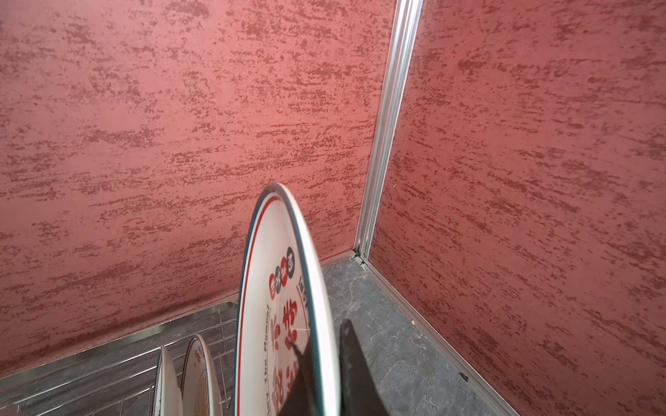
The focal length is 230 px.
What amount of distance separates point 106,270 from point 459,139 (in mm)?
606

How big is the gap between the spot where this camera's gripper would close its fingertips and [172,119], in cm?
34.3

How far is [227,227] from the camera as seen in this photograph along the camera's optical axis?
0.434 m

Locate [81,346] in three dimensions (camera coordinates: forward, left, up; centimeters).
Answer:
(38.7, 41.1, -22.4)

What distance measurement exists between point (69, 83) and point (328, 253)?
1.768ft

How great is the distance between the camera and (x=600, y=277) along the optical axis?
0.969 feet

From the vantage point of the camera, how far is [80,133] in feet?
0.899

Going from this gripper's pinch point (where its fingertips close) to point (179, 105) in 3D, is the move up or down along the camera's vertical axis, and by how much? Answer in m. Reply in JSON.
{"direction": "up", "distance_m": 0.173}

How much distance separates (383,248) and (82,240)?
58.1 cm

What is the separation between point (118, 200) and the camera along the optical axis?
1.062ft

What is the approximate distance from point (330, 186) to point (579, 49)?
0.416m

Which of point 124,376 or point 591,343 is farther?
point 124,376

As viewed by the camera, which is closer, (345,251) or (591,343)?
(591,343)

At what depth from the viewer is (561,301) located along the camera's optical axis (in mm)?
332

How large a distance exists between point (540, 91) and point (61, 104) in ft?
1.908

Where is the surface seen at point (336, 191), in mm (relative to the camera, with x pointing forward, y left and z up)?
(554, -18, 23)

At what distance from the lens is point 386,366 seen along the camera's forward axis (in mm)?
406

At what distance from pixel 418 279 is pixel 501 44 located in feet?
1.442

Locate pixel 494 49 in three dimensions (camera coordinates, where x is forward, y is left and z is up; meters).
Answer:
(0.347, -0.246, 0.214)

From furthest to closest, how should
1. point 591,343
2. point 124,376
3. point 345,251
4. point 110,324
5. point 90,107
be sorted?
point 345,251 → point 110,324 → point 124,376 → point 591,343 → point 90,107

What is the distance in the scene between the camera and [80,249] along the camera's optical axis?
0.325m

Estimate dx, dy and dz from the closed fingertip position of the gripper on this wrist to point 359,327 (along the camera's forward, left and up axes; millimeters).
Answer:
(366, -61, -181)

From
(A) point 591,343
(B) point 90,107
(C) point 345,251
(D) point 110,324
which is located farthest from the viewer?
(C) point 345,251

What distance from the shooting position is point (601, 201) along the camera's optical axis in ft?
0.929

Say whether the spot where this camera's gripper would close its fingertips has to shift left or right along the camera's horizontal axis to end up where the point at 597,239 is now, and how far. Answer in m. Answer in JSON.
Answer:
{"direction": "right", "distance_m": 0.337}

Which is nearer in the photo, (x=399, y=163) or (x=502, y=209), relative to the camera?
(x=502, y=209)

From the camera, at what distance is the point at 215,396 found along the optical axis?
7.92 inches
